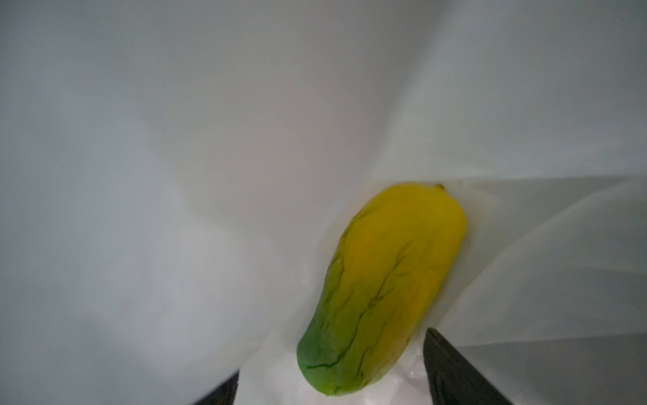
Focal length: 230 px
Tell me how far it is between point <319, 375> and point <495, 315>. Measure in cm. 9.3
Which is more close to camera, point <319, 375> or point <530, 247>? point <530, 247>
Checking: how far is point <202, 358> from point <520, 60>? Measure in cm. 37.4
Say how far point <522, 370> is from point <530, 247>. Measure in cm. 5.1
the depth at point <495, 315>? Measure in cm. 10.8
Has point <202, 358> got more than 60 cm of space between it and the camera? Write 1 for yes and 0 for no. 0
